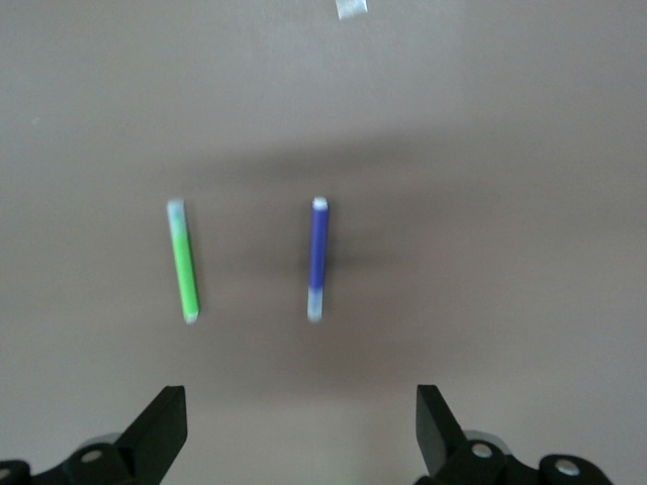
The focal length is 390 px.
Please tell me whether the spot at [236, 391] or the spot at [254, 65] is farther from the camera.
The spot at [236, 391].
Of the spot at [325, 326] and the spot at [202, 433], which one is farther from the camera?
The spot at [202, 433].
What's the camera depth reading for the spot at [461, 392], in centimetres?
About 47.3 centimeters.
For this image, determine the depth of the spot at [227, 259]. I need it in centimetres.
About 41.2 centimeters.
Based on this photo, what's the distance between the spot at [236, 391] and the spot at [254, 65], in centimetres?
About 36.7 centimeters.
